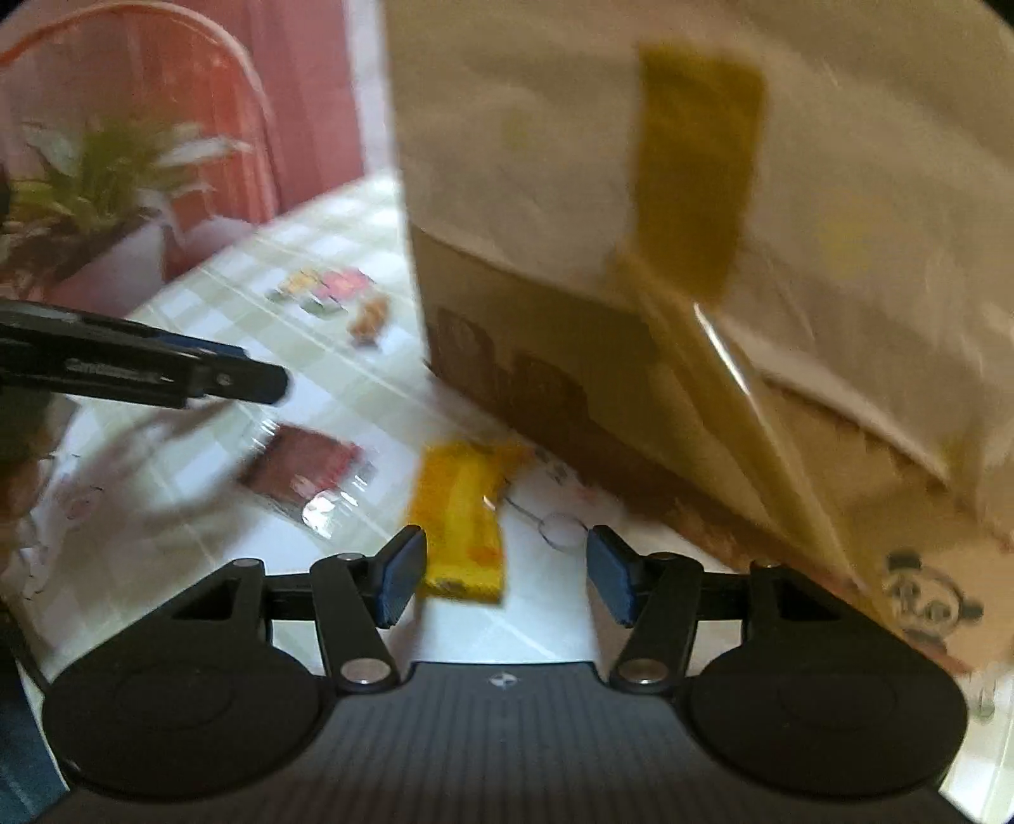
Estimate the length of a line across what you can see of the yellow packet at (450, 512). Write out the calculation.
True size ≈ 3.6 cm
Endpoints: (410, 504), (497, 522)
Size in the image = sqrt((497 - 410)^2 + (522 - 504)^2) = 89 px
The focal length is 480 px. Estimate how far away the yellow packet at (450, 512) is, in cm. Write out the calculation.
Distance = focal length * true size / size in the image = 480 * 3.6 / 89 = 19.4 cm
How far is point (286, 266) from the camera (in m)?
0.335
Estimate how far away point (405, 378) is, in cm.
24.1
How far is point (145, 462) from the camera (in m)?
0.207
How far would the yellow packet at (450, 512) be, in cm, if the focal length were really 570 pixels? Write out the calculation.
Distance = focal length * true size / size in the image = 570 * 3.6 / 89 = 23.1 cm
